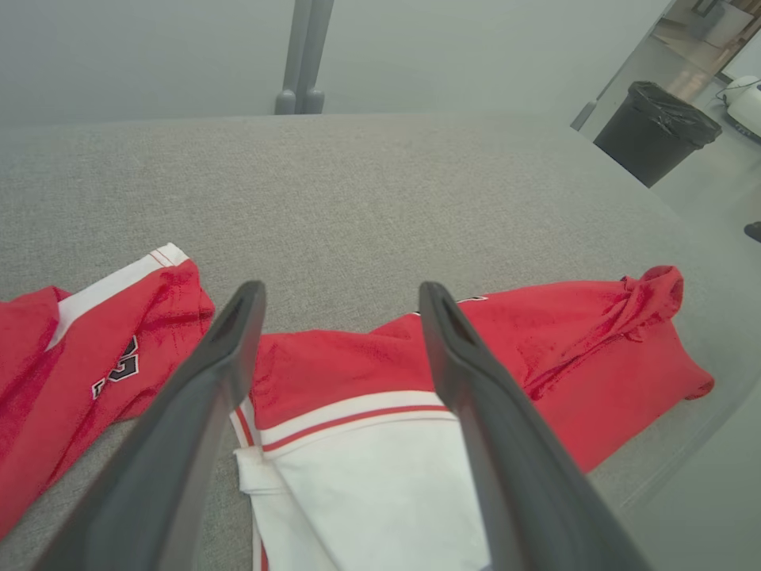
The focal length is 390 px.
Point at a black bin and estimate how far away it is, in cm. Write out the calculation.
Position in the image: (659, 128)
Opposite edges: (620, 105), (685, 157)
Size in the image = sqrt((685 - 620)^2 + (157 - 105)^2) = 83 px
Real size ≈ 24.0 cm
Depth = focal length * real size / size in the image = 390 * 24.0 / 83 = 112.8 cm
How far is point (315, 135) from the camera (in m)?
0.45
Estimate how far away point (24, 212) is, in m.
0.29
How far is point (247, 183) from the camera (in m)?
0.36
